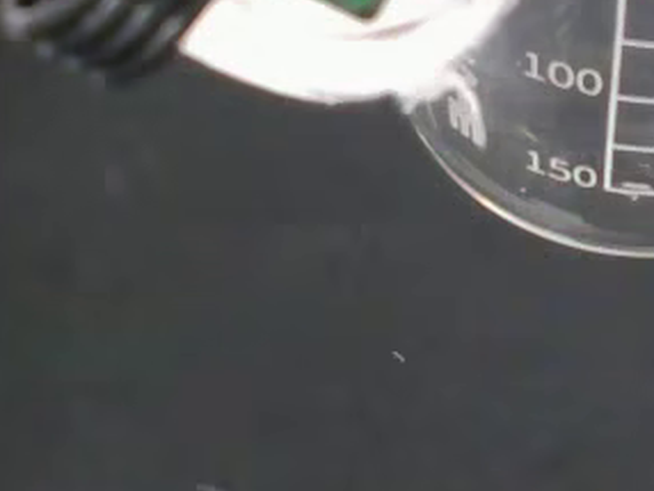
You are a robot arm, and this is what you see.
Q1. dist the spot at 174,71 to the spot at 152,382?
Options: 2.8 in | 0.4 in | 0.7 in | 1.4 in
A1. 2.8 in

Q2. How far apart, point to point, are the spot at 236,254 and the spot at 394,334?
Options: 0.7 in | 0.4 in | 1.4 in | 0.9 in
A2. 1.4 in

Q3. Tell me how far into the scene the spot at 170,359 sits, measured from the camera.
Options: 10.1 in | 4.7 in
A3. 10.1 in

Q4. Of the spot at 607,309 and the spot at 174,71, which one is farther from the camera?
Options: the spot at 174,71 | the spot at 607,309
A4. the spot at 174,71

